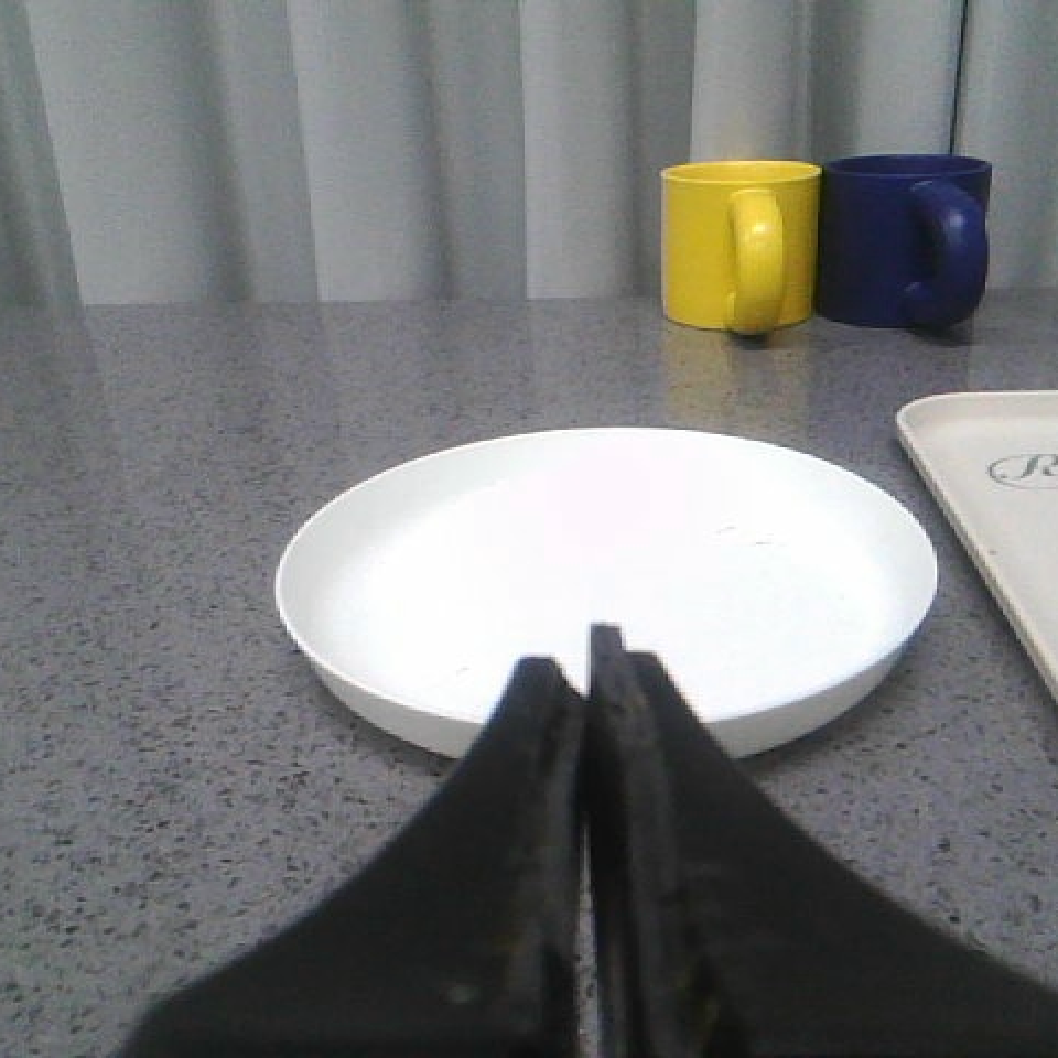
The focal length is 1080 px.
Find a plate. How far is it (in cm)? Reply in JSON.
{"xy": [602, 578], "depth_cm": 33.6}
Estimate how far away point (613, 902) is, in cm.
9.4
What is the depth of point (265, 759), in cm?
25.8
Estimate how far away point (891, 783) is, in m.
0.242
